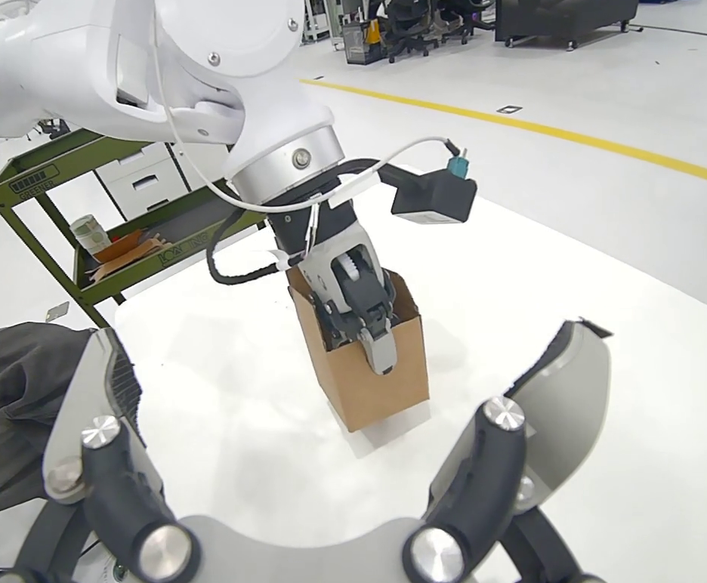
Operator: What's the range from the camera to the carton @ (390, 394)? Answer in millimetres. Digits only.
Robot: 302
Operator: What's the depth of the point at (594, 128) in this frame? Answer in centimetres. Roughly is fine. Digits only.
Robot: 201
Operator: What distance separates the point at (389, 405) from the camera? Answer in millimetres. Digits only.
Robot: 308
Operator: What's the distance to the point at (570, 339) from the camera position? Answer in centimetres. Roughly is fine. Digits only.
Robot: 9
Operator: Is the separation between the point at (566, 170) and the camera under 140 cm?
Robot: no
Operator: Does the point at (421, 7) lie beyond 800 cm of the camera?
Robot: no
